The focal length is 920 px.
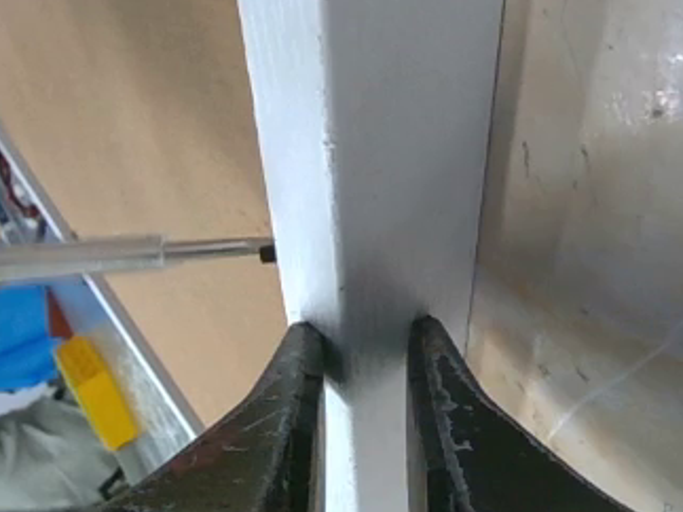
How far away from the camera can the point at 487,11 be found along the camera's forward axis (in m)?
0.105

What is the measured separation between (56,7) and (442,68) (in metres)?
0.204

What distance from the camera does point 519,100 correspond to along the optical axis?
11.2 centimetres

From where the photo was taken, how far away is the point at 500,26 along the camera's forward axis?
0.355ft

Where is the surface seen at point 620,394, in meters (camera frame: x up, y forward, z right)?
(-0.019, 0.127, 0.039)

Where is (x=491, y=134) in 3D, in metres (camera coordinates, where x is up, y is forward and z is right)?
(0.016, 0.121, 0.020)

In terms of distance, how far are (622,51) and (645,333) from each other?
1.53 inches

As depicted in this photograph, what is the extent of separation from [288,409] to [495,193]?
0.149 ft

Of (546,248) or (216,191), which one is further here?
(216,191)

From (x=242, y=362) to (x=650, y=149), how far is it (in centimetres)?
19.1

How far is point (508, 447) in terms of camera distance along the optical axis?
0.299 ft

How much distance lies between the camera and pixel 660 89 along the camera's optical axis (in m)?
0.090

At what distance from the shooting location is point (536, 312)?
0.136 meters

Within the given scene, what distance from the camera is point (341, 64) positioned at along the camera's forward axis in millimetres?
100

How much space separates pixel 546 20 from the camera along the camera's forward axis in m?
0.099

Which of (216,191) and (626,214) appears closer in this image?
(626,214)

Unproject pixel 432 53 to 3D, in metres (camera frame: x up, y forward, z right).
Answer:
(0.024, 0.105, 0.011)

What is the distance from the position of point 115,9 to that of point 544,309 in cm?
14.8

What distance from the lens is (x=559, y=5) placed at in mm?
97

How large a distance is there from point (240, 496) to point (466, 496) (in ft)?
0.063
